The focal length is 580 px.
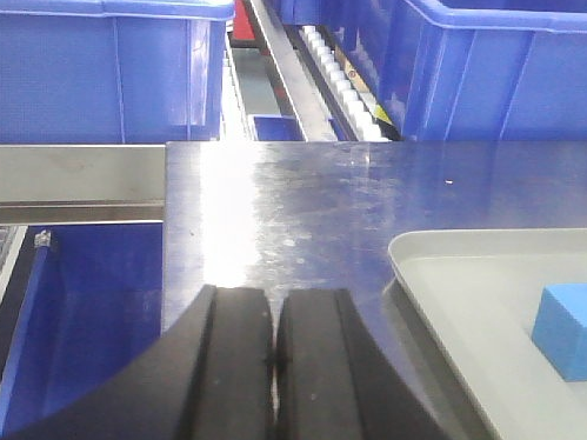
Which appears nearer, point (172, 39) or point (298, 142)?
point (172, 39)

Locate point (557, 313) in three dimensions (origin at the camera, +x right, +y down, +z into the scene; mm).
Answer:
(137, 48, 316)

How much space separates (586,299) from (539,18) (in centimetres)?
36.2

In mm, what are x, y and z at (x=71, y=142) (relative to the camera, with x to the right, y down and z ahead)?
(-226, -78, 577)

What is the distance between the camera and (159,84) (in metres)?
0.56

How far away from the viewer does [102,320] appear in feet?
3.80

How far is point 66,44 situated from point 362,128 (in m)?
0.35

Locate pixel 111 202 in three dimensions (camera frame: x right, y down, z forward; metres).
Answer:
(-0.201, -0.019, 0.632)

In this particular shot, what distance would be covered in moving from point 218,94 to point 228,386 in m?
0.52

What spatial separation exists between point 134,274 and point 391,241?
2.984ft

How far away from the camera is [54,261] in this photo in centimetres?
112.2

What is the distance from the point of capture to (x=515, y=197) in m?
0.53

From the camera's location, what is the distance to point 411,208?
490 mm

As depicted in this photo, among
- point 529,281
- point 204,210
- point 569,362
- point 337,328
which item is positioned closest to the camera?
point 337,328

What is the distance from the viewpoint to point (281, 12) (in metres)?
0.98

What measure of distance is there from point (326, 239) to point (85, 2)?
0.964 ft

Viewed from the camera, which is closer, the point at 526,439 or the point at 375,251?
the point at 526,439

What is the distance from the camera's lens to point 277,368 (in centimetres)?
9.8

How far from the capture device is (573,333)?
0.991 feet

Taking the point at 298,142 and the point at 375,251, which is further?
the point at 298,142

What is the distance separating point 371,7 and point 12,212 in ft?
1.70

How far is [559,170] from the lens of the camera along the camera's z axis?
59.1 centimetres

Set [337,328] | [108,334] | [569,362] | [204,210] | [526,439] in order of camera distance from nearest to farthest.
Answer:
1. [337,328]
2. [526,439]
3. [569,362]
4. [204,210]
5. [108,334]
